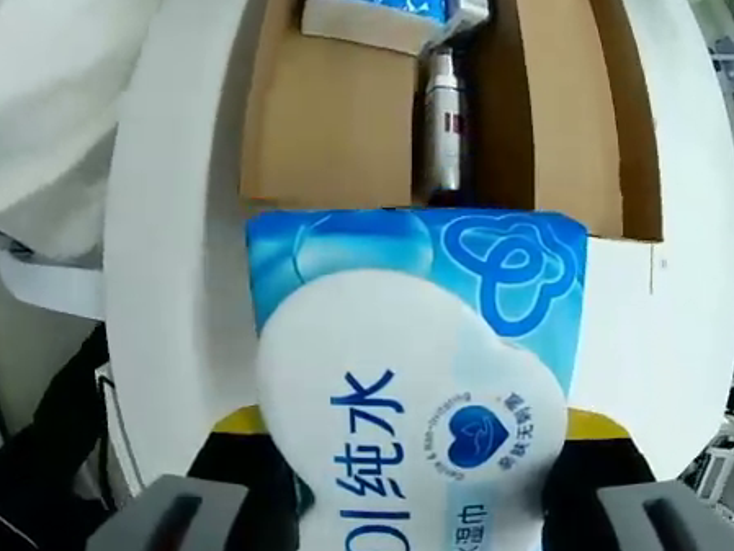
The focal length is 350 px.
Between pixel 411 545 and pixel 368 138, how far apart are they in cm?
23.8

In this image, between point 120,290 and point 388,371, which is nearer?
point 388,371

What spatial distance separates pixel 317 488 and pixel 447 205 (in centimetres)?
19.8

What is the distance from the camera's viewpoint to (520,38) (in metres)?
0.167

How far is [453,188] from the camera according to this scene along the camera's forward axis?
0.223 metres

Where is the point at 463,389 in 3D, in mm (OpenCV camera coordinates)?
(19, 24, 66)

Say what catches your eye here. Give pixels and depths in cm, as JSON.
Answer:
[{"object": "box", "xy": [332, 102], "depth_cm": 22.7}]

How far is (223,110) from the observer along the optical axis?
212 mm

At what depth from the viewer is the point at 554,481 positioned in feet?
0.207

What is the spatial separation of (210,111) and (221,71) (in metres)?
0.035

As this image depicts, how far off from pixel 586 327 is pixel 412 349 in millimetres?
321

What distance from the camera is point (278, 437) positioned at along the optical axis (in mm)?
70

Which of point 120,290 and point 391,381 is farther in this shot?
point 120,290

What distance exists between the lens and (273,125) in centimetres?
21.8

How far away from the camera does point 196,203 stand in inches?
8.38

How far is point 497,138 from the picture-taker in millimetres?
200

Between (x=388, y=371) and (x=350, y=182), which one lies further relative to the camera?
(x=350, y=182)

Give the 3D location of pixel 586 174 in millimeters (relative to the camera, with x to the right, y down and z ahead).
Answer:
(156, -72, 204)
